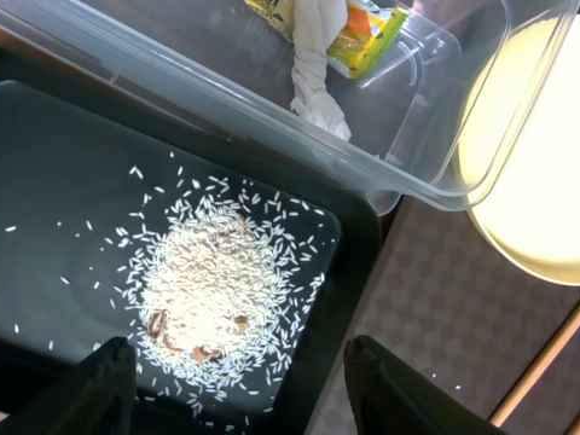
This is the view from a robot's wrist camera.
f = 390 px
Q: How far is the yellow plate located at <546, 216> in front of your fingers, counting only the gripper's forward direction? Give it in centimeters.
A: 18.7 centimeters
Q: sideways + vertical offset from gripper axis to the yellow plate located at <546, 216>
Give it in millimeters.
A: Right: 227 millimeters and down: 52 millimeters
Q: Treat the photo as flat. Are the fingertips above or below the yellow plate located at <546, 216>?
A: Below
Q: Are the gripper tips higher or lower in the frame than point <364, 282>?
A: Lower
